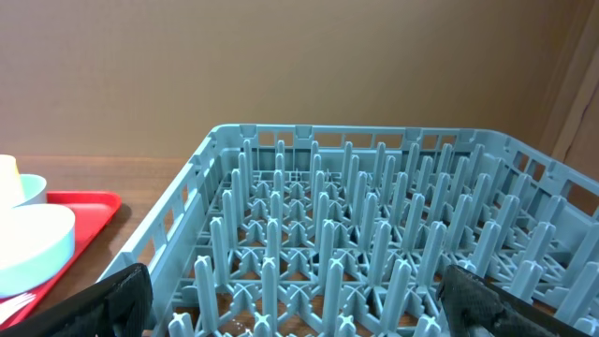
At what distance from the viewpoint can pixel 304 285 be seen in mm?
305

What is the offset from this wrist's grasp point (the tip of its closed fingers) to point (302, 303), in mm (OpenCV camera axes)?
(6, 91, 184)

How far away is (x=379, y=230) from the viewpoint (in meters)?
0.296

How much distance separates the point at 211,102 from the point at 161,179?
0.566 feet

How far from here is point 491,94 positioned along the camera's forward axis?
23.28 inches

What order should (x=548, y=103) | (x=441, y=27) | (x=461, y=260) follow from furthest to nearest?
(x=548, y=103), (x=441, y=27), (x=461, y=260)

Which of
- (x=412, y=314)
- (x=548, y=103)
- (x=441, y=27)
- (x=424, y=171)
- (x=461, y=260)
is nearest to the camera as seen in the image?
(x=412, y=314)

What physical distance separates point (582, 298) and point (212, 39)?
60.0 cm

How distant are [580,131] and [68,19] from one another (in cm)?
95.1

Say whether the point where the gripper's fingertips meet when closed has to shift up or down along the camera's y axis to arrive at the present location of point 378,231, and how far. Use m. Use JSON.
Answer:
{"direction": "down", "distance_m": 0.028}

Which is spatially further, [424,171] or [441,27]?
[441,27]

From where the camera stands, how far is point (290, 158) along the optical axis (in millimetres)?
517

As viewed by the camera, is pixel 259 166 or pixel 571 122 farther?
pixel 571 122

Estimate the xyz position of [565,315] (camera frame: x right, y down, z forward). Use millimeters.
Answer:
(255, 140, 285)

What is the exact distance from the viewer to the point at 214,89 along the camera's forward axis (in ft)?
1.895

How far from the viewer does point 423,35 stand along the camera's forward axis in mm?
547

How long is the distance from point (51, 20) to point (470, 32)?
74.4 centimetres

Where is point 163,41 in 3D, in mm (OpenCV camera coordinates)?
(-240, -226, 542)

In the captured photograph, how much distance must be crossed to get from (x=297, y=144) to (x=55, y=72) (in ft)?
1.546

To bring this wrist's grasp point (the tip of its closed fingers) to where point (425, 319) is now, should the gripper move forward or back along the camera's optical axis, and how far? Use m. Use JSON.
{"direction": "forward", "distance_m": 0.095}

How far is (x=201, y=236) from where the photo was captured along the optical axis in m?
0.376

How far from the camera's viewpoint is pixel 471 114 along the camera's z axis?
608 millimetres

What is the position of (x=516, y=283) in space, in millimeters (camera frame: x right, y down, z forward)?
(215, 114, 295)

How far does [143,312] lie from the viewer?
0.090m

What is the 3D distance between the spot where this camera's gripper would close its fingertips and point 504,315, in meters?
0.054

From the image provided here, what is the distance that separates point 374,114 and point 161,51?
418 millimetres

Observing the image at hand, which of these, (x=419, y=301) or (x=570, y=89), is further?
(x=570, y=89)
